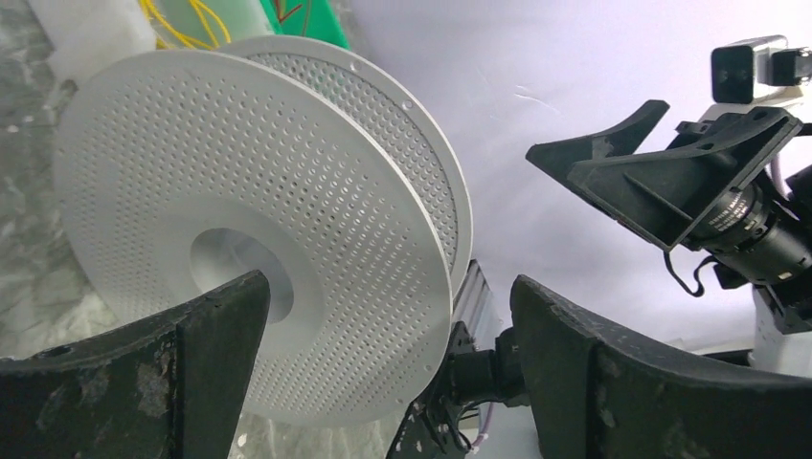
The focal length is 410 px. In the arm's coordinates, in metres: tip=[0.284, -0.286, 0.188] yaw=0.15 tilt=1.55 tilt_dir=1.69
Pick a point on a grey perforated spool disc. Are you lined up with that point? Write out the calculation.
Grey perforated spool disc: pixel (207, 150)
Going straight down, the gripper lands at: (124, 367)
Error right in the picture ≈ -0.058 m (as if seen from straight overhead; perspective puts the point's pixel right of the landing spot)
Error up in the picture ≈ 0.042 m
Picture right, in the arm's axes = (cos(yaw), sin(yaw)) = (cos(0.15), sin(0.15)) = (0.989, 0.149)
Picture up, in the arm's axes = (-sin(yaw), cos(yaw)) = (-0.149, 0.989)
Move = error right × picture right + error up × picture up = -0.058 × (0.989, 0.149) + 0.042 × (-0.149, 0.989) = (-0.064, 0.033) m
Goal = tip + move = (0.284, -0.286) + (-0.064, 0.033) = (0.220, -0.253) m
Length of the move = √((-0.064)² + 0.033²) = 0.072 m
Lined up (within 0.02 m)? 0.072 ≥ 0.02, so no
